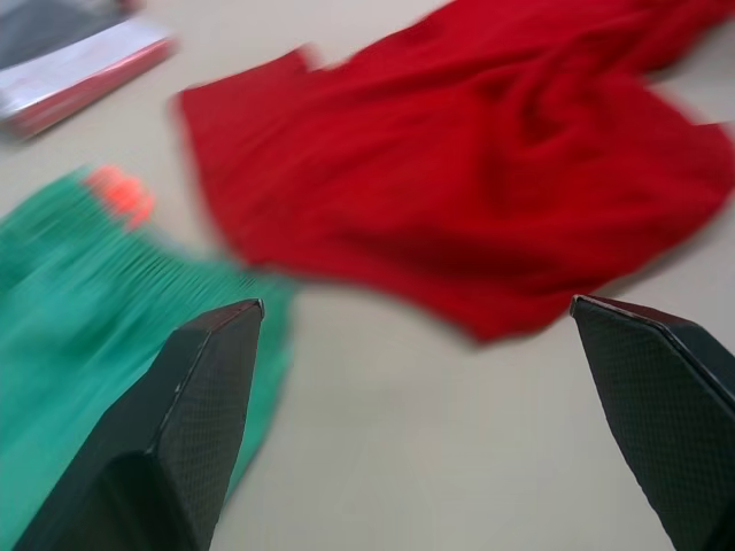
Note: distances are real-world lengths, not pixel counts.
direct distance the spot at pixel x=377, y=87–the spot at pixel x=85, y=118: 25.4 cm
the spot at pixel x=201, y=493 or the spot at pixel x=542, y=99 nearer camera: the spot at pixel x=201, y=493
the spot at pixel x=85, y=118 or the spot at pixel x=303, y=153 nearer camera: the spot at pixel x=303, y=153
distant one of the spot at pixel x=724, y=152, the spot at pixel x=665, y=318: the spot at pixel x=724, y=152
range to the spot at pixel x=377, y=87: 31.9 cm
